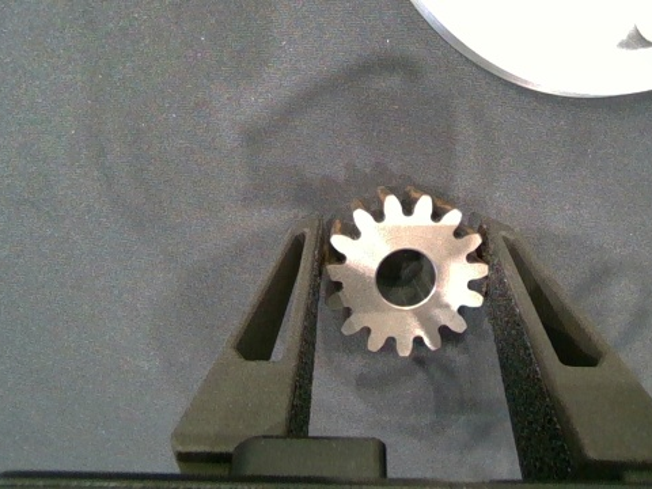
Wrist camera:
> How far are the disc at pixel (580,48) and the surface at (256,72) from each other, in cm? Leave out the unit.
8.8
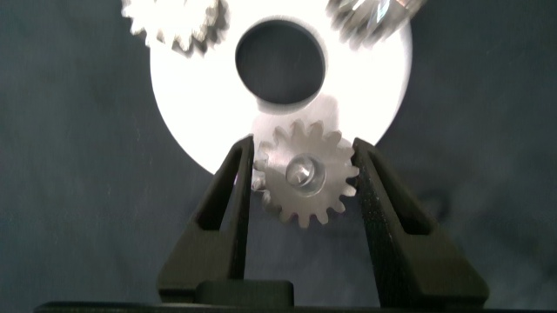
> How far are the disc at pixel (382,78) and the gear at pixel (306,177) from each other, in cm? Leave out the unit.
7.9
